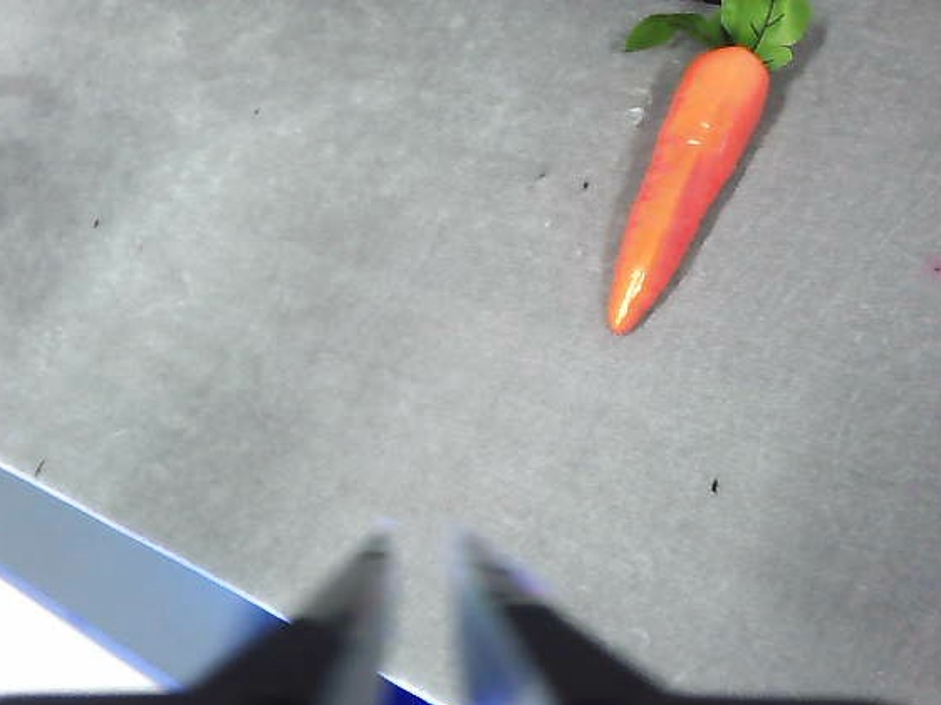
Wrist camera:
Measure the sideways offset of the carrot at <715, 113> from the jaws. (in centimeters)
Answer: 13.0 cm right
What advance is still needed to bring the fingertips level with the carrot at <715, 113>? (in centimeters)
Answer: 24.7 cm
